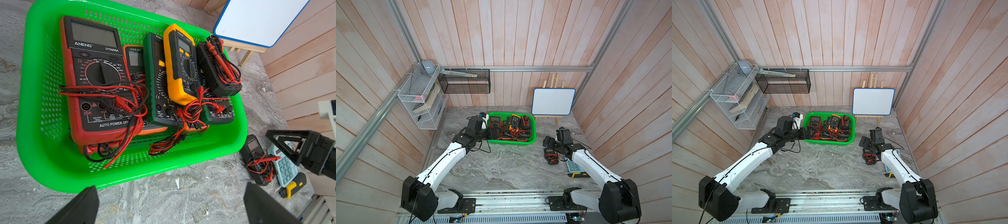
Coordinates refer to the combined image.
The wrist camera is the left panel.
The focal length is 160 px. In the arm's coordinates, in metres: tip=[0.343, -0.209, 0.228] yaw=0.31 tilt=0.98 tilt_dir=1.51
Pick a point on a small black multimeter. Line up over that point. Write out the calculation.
Small black multimeter: pixel (257, 160)
Spot straight below the gripper: (124, 183)
Error right in the image ≈ 0.348 m
Error up in the image ≈ 0.041 m
Image right, in the arm's axes = (cos(yaw), sin(yaw)) = (cos(0.31), sin(0.31)) = (0.952, 0.305)
Image up, in the arm's axes = (-sin(yaw), cos(yaw)) = (-0.305, 0.952)
Move = error right * image right + error up * image up = 0.348 * (0.952, 0.305) + 0.041 * (-0.305, 0.952) = (0.319, 0.145) m
Goal = tip + move = (0.343, -0.209) + (0.319, 0.145) = (0.662, -0.064) m
Length of the move = sqrt(0.319^2 + 0.145^2) = 0.350 m
Lined up before the move (within 0.02 m)? 0.350 >= 0.02, so no
